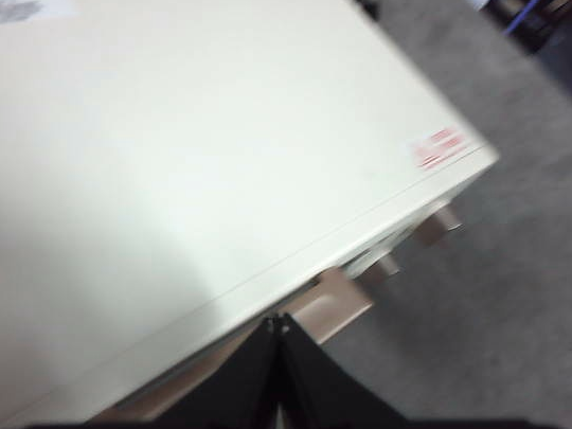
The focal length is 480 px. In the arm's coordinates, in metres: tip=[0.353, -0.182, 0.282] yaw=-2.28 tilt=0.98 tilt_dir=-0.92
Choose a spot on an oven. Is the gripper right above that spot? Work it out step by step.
Oven: pixel (174, 159)
Where the gripper would land: (224, 412)
Offset right in the image ~ -0.033 m
Offset up in the image ~ 0.110 m
Image right, in the arm's axes = (cos(yaw), sin(yaw)) = (cos(-2.28), sin(-2.28)) = (-0.651, -0.759)
Image up, in the arm's axes = (-sin(yaw), cos(yaw)) = (0.759, -0.651)
Move = offset right * image right + offset up * image up = -0.033 * (-0.651, -0.759) + 0.110 * (0.759, -0.651) = (0.105, -0.047) m
Goal = tip + move = (0.353, -0.182) + (0.105, -0.047) = (0.458, -0.229) m
Distance to move = sqrt(0.105**2 + (-0.047)**2) = 0.115 m
Lined up (within 0.02 m)? 0.115 >= 0.02, so no
